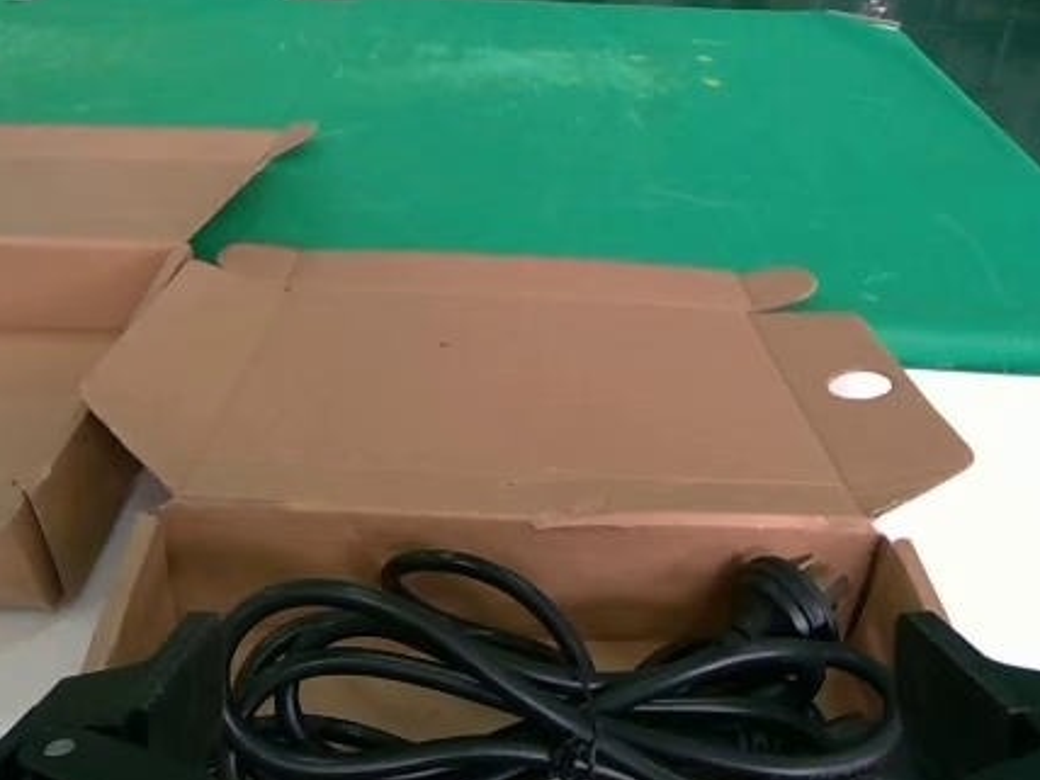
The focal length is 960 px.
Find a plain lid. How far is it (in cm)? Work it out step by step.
Pixel: (550, 392)
Edges: (96, 371), (931, 409)
Span in the image = sqrt((931 - 96)^2 + (409 - 371)^2) = 836 px
Physical span ≈ 32.0 cm
Depth = focal length * physical span / span in the image = 960 * 32.0 / 836 = 36.7 cm
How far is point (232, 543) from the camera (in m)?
0.314
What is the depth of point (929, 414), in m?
0.374
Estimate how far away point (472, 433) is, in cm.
35.7
